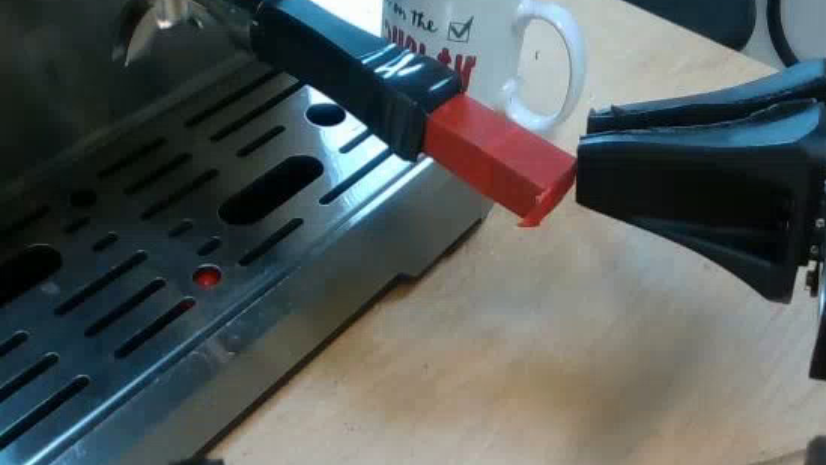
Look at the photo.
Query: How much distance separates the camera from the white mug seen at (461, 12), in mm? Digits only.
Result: 469
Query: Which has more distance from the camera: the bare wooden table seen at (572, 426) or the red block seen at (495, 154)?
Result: bare wooden table
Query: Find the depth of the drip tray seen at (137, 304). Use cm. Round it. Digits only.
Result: 35
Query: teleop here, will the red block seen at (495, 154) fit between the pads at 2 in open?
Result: Yes
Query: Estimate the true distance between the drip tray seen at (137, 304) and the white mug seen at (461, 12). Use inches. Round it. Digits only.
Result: 9
